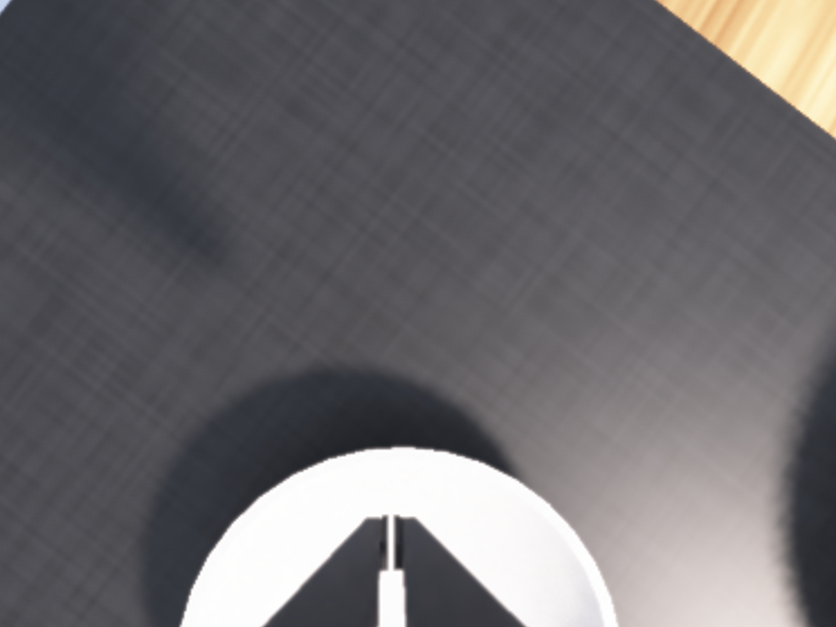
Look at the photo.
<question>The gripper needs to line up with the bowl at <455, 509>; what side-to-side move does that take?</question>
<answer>right: 1.9 centimetres</answer>
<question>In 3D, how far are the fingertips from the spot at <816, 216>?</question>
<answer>~16.6 centimetres</answer>
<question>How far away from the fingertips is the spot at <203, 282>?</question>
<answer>~10.7 centimetres</answer>
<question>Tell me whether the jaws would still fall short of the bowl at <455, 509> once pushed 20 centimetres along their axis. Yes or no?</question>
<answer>no</answer>
